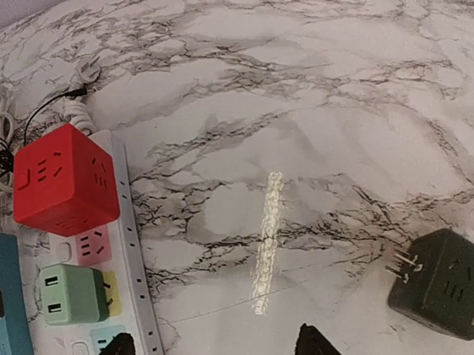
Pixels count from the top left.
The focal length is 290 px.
<question>Would someone who claims the white power strip lies right of the image centre be mistaken?</question>
<answer>Yes.</answer>
<question>Should the operator aim the camera further right or left to frame the white power strip in the middle?</question>
<answer>Left.</answer>
<question>After mirroring the image left-to-right, is the red cube adapter on the left or right side?</question>
<answer>Right.</answer>
<question>Reading the picture upward from its lower edge, which comes last, the red cube adapter or the white power strip?</question>
<answer>The red cube adapter.</answer>
<question>Swinging the camera to the right, is the red cube adapter lost from view earlier or later than the middle of the current shot?</question>
<answer>Earlier.</answer>
<question>Once the picture is rotated 180 degrees, which would have the smaller top-origin y pixel value, the red cube adapter or the white power strip?</question>
<answer>The white power strip.</answer>
